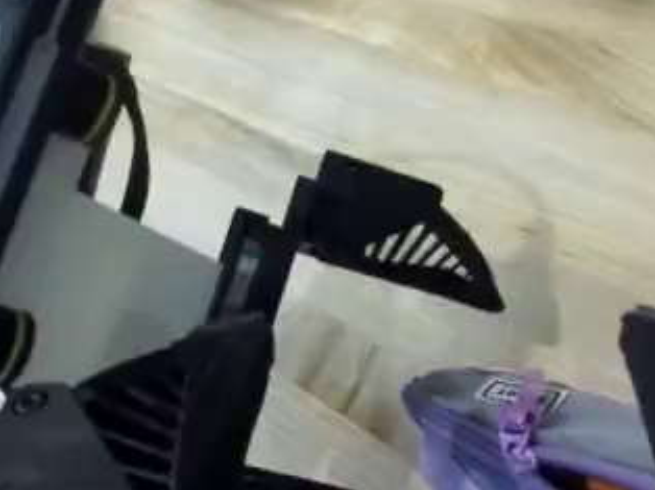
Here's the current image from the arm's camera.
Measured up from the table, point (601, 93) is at 0 cm.
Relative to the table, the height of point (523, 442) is 10 cm.
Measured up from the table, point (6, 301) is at 27 cm.
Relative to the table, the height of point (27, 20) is 30 cm.
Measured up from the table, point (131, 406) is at 30 cm.
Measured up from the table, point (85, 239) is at 25 cm.
